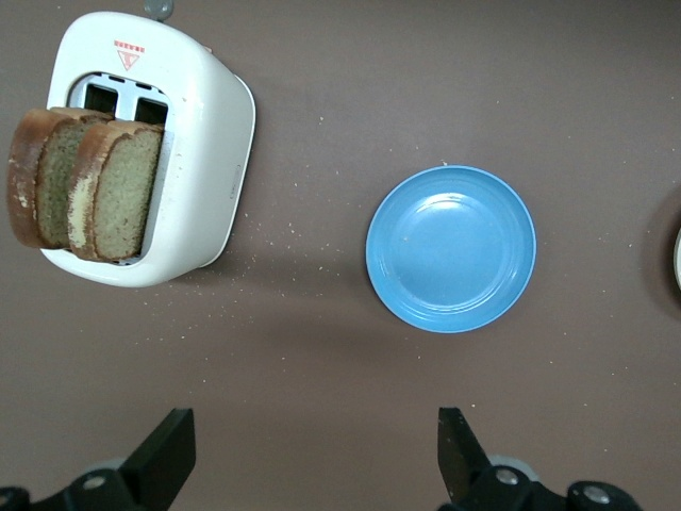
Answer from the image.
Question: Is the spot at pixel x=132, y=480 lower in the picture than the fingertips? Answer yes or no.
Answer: Yes.

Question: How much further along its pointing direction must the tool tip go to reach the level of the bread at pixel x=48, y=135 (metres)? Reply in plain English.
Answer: The approach depth from the fingertips to the bread at pixel x=48, y=135 is about 0.116 m.

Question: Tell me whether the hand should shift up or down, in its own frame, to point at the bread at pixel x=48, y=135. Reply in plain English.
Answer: In the end effector's frame, the vertical direction toward the bread at pixel x=48, y=135 is up.

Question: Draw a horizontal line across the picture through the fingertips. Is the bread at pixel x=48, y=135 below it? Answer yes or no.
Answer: No.

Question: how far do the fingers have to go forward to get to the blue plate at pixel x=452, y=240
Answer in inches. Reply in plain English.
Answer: Counting only the direction the gripper points, the blue plate at pixel x=452, y=240 is ahead of the jaw tips by 13.4 in.

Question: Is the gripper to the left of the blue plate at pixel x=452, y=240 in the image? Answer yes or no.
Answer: Yes.

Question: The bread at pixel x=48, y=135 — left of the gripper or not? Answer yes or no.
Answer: Yes.

